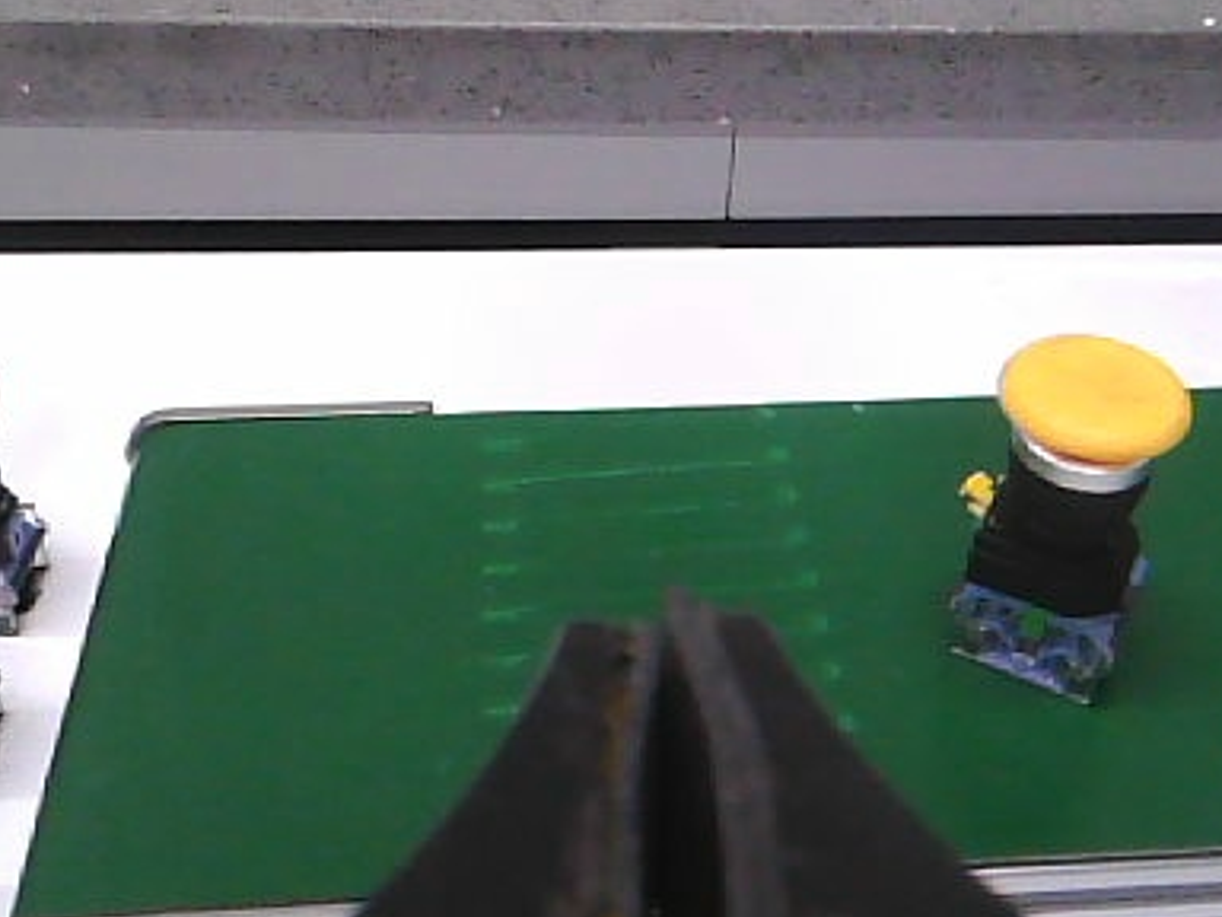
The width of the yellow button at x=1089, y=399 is 0.04 metres.
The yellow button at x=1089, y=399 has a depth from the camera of 0.32 metres.
